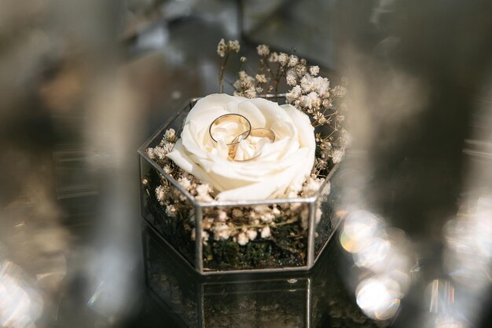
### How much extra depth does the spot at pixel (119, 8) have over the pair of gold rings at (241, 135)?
Around 13.5 cm

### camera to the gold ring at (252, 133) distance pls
Around 50.0 cm

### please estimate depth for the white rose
Around 46.9 cm

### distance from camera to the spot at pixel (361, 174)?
Around 55.1 cm

